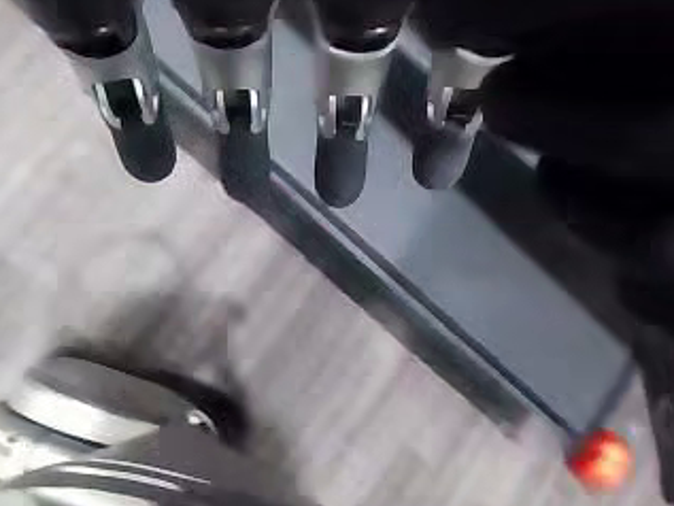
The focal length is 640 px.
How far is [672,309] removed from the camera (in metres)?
0.07

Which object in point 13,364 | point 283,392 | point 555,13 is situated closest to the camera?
point 555,13

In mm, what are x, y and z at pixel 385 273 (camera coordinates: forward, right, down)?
(524, 40, 17)

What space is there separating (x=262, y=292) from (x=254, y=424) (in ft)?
0.42

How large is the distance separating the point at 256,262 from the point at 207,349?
0.10 metres

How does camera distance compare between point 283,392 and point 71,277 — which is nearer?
point 71,277

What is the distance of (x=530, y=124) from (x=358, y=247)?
44.6 centimetres

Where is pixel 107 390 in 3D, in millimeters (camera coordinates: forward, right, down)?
(529, -194, 116)

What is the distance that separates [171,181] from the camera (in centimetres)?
60.6

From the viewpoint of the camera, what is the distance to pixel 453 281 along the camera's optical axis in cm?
54.1

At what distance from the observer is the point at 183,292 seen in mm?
597

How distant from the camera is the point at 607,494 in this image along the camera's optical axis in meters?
0.72

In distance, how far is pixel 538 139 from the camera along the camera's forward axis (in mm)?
74

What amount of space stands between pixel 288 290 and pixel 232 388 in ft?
0.36

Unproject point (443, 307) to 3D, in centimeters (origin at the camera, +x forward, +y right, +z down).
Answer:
(53.5, 8.9, 4.5)

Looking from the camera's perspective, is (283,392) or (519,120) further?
(283,392)

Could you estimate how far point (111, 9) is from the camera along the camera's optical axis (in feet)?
0.33

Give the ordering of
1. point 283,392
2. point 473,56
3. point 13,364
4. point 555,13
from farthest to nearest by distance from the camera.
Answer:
point 283,392 > point 13,364 > point 473,56 > point 555,13

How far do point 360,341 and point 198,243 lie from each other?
0.617ft

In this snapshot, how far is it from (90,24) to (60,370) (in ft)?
1.62

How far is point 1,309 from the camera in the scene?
53.8 centimetres

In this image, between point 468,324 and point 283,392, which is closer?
point 468,324

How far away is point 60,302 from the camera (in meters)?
0.56
